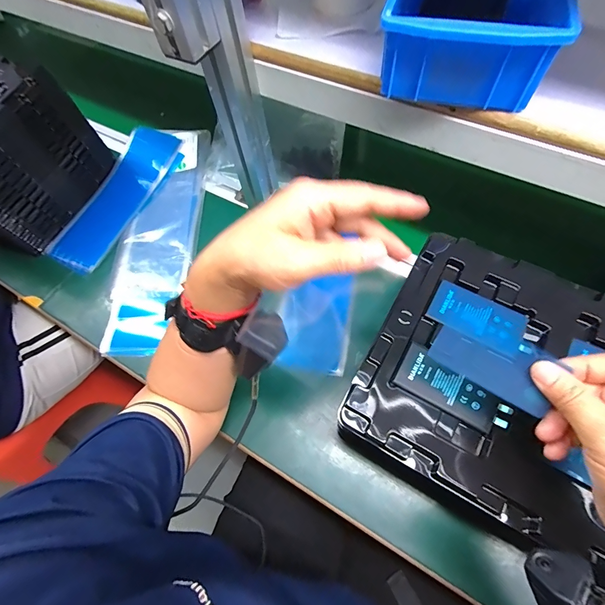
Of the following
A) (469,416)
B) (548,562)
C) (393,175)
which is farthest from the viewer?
(393,175)

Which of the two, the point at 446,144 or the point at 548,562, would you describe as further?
the point at 446,144

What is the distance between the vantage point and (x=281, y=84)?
1.271 ft

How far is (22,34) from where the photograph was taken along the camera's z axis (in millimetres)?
872

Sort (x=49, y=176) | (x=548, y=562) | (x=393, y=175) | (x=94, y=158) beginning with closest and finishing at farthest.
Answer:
1. (x=548, y=562)
2. (x=49, y=176)
3. (x=94, y=158)
4. (x=393, y=175)

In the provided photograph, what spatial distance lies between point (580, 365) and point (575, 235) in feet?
1.49

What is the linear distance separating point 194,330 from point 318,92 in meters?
0.29

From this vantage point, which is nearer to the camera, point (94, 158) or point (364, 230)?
point (364, 230)

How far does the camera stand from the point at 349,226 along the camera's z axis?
240 mm

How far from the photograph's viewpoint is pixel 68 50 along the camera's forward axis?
2.665 ft

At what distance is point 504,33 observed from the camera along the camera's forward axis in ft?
0.78

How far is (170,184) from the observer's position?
0.58m

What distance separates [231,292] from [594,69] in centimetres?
46.0

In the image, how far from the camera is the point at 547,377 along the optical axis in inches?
8.81

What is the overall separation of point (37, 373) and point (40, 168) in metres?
0.35

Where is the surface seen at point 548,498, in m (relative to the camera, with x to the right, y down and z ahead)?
(0.203, 0.162, 0.286)

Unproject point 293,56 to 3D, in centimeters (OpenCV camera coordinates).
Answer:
(-0.9, -24.6, 34.7)

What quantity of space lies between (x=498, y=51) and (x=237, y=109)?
26.1 cm

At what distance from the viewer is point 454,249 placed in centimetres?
34.8

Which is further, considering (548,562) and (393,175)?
(393,175)

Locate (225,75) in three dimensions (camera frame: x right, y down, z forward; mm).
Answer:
(-79, -233, 355)

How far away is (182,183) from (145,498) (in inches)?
18.18

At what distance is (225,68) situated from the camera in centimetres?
34.6
